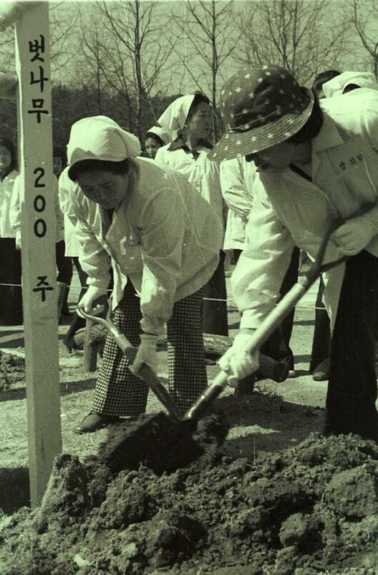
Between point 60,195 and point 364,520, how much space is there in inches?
158

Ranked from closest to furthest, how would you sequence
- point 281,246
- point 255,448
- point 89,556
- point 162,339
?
1. point 89,556
2. point 281,246
3. point 255,448
4. point 162,339

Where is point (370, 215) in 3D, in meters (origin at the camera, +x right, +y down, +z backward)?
(0.72, -0.29, -3.21)

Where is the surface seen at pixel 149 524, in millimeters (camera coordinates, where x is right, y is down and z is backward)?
(-138, 840, -2887)

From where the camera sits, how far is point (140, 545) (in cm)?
279

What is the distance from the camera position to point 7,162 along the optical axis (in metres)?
8.25

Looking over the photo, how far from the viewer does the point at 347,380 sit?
11.4ft

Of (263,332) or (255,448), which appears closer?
(263,332)

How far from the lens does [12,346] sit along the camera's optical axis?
771 cm

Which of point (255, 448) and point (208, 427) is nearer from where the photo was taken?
point (208, 427)

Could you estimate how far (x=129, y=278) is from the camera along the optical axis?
4.42 m

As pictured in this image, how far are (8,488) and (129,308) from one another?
1172 millimetres

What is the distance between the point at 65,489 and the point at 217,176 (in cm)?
352

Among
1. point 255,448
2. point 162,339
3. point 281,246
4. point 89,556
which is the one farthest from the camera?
point 162,339

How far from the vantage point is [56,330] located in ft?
11.5

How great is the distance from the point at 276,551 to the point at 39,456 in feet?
3.97

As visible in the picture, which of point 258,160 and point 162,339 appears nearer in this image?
point 258,160

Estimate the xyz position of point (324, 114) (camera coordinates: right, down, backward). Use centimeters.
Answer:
(53, -67, -315)

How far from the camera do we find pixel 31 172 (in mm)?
3361

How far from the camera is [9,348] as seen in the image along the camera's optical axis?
761cm

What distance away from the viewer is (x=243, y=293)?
339cm

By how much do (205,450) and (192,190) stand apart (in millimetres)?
1499

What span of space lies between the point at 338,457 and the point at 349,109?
4.48 ft
